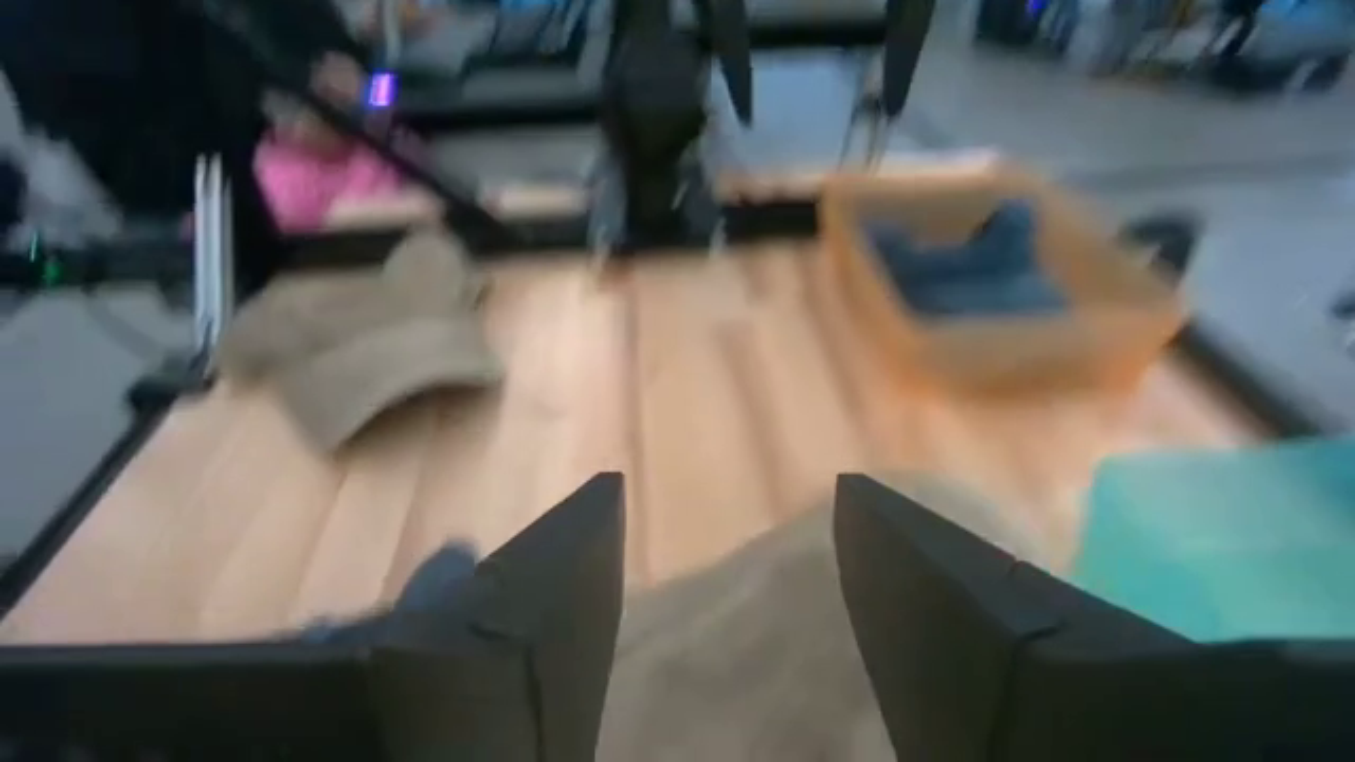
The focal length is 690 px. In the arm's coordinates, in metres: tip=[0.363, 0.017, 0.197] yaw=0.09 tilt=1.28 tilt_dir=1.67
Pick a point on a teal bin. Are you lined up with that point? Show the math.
Teal bin: pixel (1216, 551)
Going straight down, the gripper lands: below the picture
Offset right in the picture ≈ 0.261 m
Offset up in the picture ≈ 0.153 m
Picture right, in the arm's axes = (cos(yaw), sin(yaw)) = (cos(0.09), sin(0.09)) = (0.996, 0.090)
Picture up, in the arm's axes = (-sin(yaw), cos(yaw)) = (-0.090, 0.996)
Move = offset right × picture right + offset up × picture up = 0.261 × (0.996, 0.090) + 0.153 × (-0.090, 0.996) = (0.246, 0.176) m
New position = tip + move = (0.363, 0.017) + (0.246, 0.176) = (0.609, 0.193) m
Distance to move = √(0.246² + 0.176²) = 0.302 m
Lined up (within 0.02 m)? 0.302 ≥ 0.02, so no
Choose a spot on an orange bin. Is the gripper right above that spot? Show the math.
Orange bin: pixel (1089, 346)
Going straight down, the gripper lands: below the picture
Offset right in the picture ≈ 0.230 m
Offset up in the picture ≈ 0.263 m
Picture right, in the arm's axes = (cos(yaw), sin(yaw)) = (cos(0.09), sin(0.09)) = (0.996, 0.090)
Picture up, in the arm's axes = (-sin(yaw), cos(yaw)) = (-0.090, 0.996)
Move = offset right × picture right + offset up × picture up = 0.230 × (0.996, 0.090) + 0.263 × (-0.090, 0.996) = (0.205, 0.283) m
New position = tip + move = (0.363, 0.017) + (0.205, 0.283) = (0.568, 0.300) m
Distance to move = √(0.205² + 0.283²) = 0.349 m
Lined up (within 0.02 m)? 0.349 ≥ 0.02, so no
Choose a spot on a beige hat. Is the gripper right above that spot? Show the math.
Beige hat: pixel (365, 339)
Going straight down, the gripper lands: below the picture
Offset right in the picture ≈ -0.225 m
Offset up in the picture ≈ 0.305 m
Picture right, in the arm's axes = (cos(yaw), sin(yaw)) = (cos(0.09), sin(0.09)) = (0.996, 0.090)
Picture up, in the arm's axes = (-sin(yaw), cos(yaw)) = (-0.090, 0.996)
Move = offset right × picture right + offset up × picture up = -0.225 × (0.996, 0.090) + 0.305 × (-0.090, 0.996) = (-0.252, 0.284) m
New position = tip + move = (0.363, 0.017) + (-0.252, 0.284) = (0.111, 0.301) m
Distance to move = √((-0.252)² + 0.284²) = 0.380 m
Lined up (within 0.02 m)? 0.380 ≥ 0.02, so no
